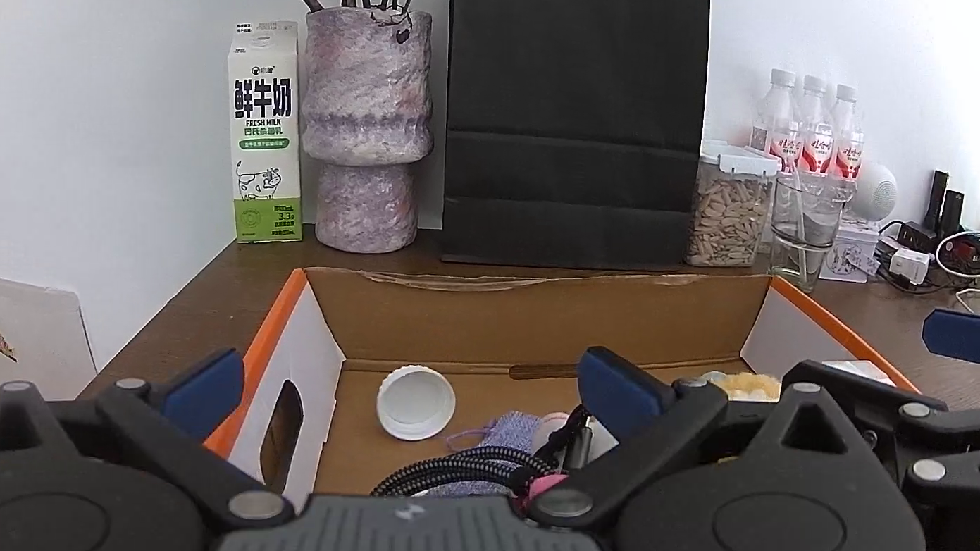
Prompt: Suppose the white plastic lid at (416, 401) and the wooden worktop at (220, 291) were aligned directly in front of the lens, one behind the other. Which would hide the other, the white plastic lid at (416, 401) or the wooden worktop at (220, 291)?
Response: the white plastic lid

Prompt: Does the wooden worktop at (220, 291) fall short of being as far from the camera as the white plastic lid at (416, 401)?
Response: no

Prompt: Suppose a coordinate system puts the wooden worktop at (220, 291) at a lower x than the white plastic lid at (416, 401). Toward which image side, right or left, does x increase?
Response: right

